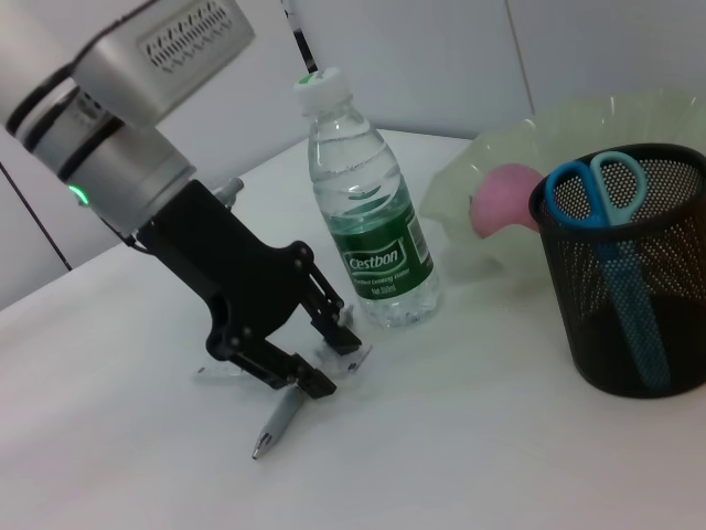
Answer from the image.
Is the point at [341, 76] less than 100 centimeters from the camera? yep
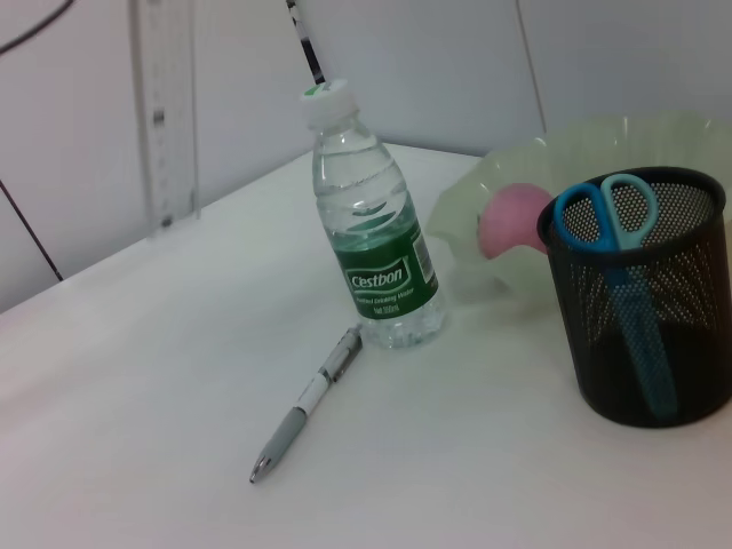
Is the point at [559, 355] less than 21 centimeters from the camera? nope
